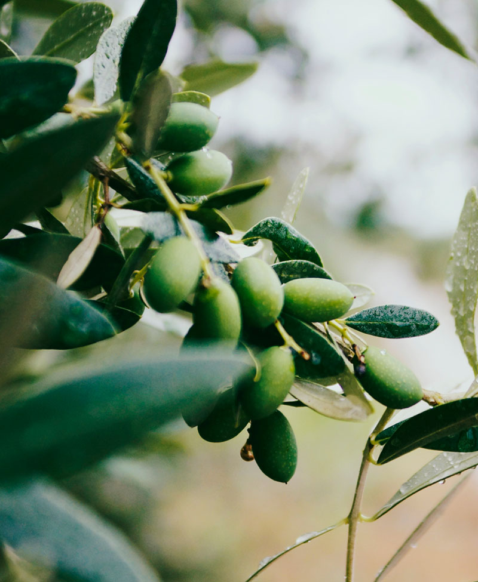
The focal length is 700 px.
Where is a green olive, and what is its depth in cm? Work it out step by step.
Position in the image: (172, 274)
Endpoints: (156, 310), (187, 238)
Span in the image = sqrt((187 - 156)^2 + (310 - 238)^2) = 78 px
Real span ≈ 2.2 cm
Distance = focal length * real span / span in the image = 700 * 2.2 / 78 = 19.7 cm
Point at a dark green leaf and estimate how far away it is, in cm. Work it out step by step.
Position in the image: (393, 322)
Endpoints: (345, 320), (437, 322)
Span in the image = sqrt((437 - 345)^2 + (322 - 320)^2) = 92 px
Real span ≈ 3.2 cm
Distance = focal length * real span / span in the image = 700 * 3.2 / 92 = 24.3 cm
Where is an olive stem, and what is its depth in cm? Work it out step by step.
Position in the image: (181, 218)
Endpoints: (149, 162), (213, 277)
Span in the image = sqrt((213 - 149)^2 + (277 - 162)^2) = 132 px
Real span ≈ 3.9 cm
Distance = focal length * real span / span in the image = 700 * 3.9 / 132 = 20.7 cm
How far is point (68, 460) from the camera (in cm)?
14.2
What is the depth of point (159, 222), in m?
0.199
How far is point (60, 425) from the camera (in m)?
0.143
